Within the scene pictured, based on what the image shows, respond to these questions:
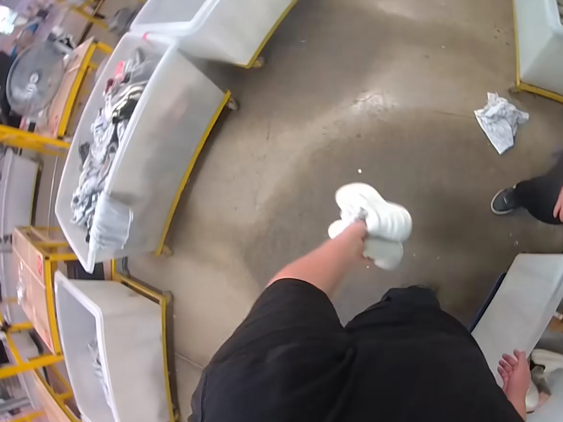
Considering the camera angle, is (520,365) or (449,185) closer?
(520,365)

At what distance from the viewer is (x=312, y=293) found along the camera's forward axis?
427mm

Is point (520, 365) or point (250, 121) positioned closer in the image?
point (520, 365)

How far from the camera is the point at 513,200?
1.156m

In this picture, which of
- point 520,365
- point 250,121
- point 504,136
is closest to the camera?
point 520,365

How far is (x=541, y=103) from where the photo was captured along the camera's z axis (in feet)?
3.621

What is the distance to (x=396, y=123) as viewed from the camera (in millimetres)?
1515

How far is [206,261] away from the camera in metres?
1.982

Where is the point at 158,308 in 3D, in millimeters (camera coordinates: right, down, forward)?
(-1015, 727, 2099)

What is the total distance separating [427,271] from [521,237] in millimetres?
564

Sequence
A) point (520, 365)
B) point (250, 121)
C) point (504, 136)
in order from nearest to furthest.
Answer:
point (520, 365) < point (504, 136) < point (250, 121)

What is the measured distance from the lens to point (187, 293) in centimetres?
207.2

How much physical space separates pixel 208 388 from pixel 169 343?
2.324m

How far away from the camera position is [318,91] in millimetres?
1793

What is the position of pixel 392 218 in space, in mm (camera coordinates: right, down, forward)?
(281, 18, 712)

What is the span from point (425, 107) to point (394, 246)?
112.5cm

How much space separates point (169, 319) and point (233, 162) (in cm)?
132.0

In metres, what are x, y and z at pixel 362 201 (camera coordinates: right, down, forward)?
(0.220, -0.026, 0.784)

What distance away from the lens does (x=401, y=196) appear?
1.445 m

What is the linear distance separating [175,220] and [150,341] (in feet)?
3.238

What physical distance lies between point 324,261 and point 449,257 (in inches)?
43.53

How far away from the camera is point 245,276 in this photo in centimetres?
184.3
